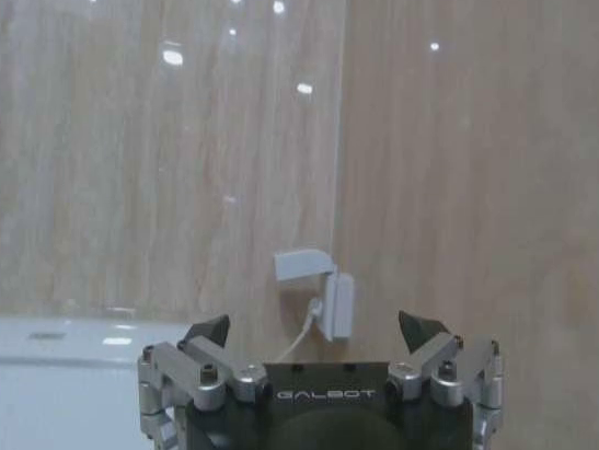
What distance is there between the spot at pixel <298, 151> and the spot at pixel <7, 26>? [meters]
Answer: 0.587 meters
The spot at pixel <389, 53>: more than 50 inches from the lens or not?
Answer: No
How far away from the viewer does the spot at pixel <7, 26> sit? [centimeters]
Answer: 67.5 centimeters
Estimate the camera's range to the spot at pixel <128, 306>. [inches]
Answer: 25.8 inches
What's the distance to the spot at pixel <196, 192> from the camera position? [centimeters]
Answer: 70.1 centimeters
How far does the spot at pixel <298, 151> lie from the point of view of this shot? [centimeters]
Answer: 74.5 centimeters
